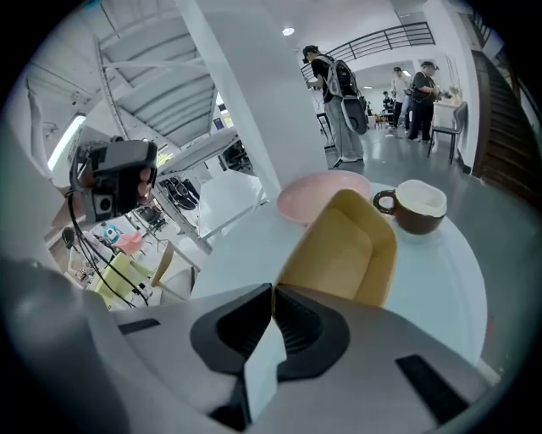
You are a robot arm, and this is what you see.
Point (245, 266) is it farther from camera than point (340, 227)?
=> Yes.
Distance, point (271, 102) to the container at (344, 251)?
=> 44 centimeters.
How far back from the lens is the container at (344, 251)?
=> 15 centimeters.
